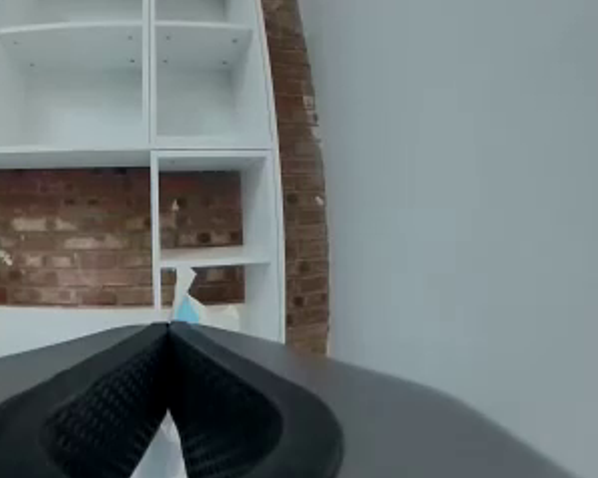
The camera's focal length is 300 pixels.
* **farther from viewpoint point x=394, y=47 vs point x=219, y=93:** Point x=219, y=93
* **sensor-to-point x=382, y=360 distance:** 95.7 cm
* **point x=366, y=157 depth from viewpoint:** 95.1 cm
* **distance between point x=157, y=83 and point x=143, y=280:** 64.9 cm
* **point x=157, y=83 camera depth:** 79.6 cm
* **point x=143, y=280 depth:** 89.0 cm
